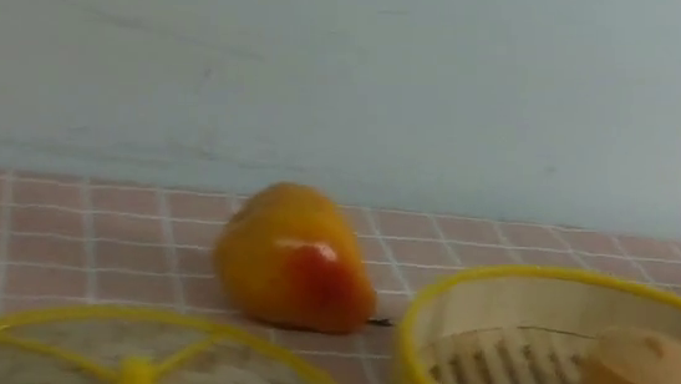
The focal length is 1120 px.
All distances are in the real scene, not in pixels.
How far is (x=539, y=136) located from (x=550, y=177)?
0.112 ft

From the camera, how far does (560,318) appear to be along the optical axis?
582 millimetres

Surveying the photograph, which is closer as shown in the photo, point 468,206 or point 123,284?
point 123,284

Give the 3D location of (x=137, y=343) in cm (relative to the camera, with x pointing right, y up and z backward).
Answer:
(-9.2, -6.9, -50.9)

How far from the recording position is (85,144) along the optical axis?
73.4 cm

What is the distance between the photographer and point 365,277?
604 mm

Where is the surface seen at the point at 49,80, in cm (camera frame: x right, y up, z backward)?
(-18.2, 6.9, -71.4)

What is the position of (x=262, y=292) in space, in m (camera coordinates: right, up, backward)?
(-0.041, -0.052, -0.586)

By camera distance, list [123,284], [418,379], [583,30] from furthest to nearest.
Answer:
[583,30] > [123,284] > [418,379]

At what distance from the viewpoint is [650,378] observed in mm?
492

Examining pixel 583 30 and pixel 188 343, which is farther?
pixel 583 30

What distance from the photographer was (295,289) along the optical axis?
582mm

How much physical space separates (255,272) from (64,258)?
0.376 ft

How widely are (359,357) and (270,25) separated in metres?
0.244

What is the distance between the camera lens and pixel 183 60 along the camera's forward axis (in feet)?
2.375

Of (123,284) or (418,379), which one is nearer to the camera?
(418,379)

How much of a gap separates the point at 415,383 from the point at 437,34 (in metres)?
0.340

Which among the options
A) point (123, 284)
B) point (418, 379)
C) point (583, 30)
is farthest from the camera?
point (583, 30)

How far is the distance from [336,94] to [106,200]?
6.54 inches

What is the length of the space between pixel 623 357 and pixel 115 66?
1.235 ft

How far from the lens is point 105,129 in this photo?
0.732 metres

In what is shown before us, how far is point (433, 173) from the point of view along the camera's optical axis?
786mm

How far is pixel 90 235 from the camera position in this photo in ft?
2.145
